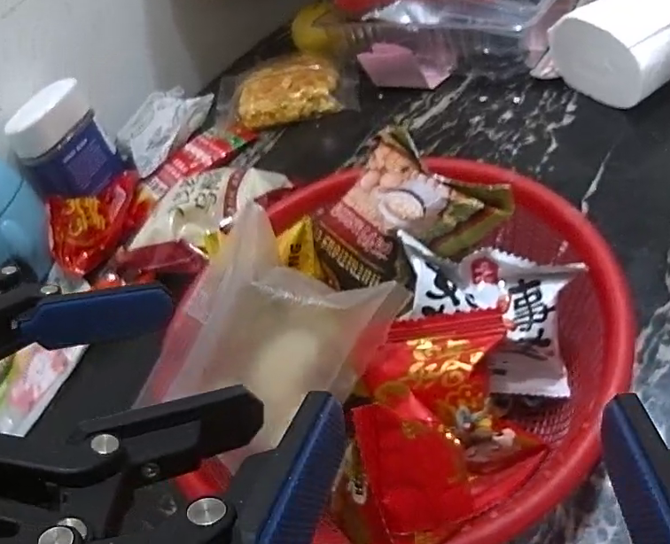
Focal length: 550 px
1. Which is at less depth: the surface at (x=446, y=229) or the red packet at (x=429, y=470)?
The red packet at (x=429, y=470) is in front.
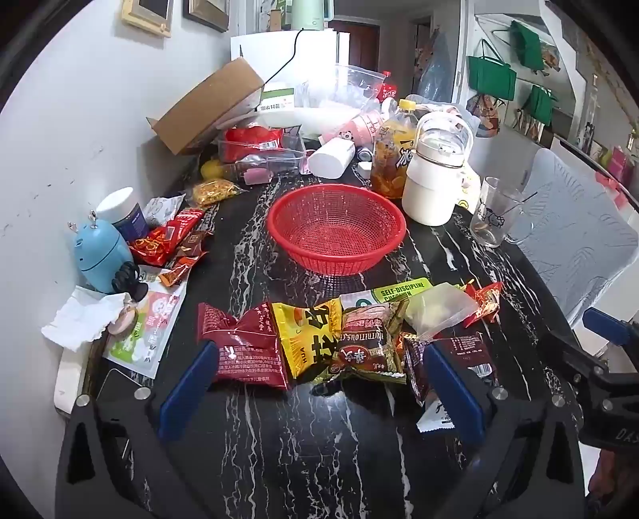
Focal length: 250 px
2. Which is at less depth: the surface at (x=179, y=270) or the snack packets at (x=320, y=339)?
The snack packets at (x=320, y=339) is in front.
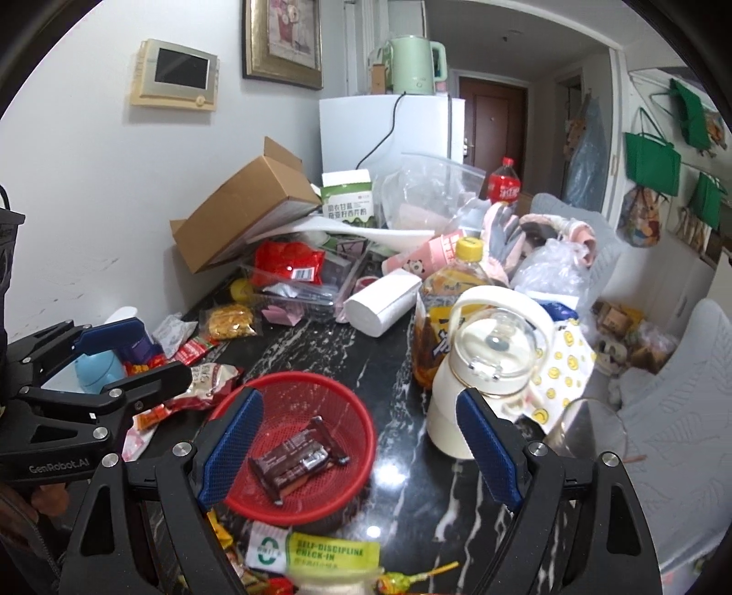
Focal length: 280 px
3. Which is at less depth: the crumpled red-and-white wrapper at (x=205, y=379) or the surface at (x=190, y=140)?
The crumpled red-and-white wrapper at (x=205, y=379) is in front.
